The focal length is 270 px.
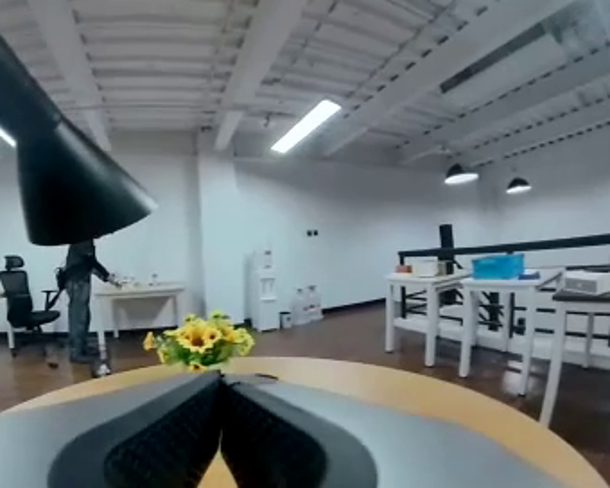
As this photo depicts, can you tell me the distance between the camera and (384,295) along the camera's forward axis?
5167mm

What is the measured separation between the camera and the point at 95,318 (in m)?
2.73

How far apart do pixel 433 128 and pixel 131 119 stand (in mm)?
4735

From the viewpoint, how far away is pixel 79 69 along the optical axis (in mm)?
1518

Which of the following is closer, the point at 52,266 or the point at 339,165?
the point at 52,266

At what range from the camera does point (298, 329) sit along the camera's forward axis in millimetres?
3667

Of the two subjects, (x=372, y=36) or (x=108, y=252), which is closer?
(x=372, y=36)

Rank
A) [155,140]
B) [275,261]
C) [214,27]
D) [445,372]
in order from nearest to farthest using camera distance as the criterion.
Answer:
[214,27] < [445,372] < [155,140] < [275,261]

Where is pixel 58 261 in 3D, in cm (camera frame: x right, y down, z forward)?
(-315.5, 24.4, 256.8)

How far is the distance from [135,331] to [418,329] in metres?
3.57

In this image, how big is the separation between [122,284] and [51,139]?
2793 millimetres

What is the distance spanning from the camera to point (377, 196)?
5.20m

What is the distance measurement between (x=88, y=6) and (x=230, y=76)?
59.75 inches

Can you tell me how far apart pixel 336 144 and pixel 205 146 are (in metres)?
1.99

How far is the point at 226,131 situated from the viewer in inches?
120.80

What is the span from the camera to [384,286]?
16.977 ft

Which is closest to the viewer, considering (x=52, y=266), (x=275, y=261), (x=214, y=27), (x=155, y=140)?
(x=214, y=27)

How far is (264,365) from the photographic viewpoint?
0.71 m

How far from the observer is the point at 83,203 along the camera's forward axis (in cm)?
16.4

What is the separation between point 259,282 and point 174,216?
149.2 cm

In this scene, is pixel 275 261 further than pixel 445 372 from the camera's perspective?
Yes

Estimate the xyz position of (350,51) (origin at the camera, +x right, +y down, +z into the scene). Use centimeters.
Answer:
(54.5, -185.7, 241.6)

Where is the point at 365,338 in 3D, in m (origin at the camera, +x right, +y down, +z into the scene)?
(0.721, 1.074, 3.163)
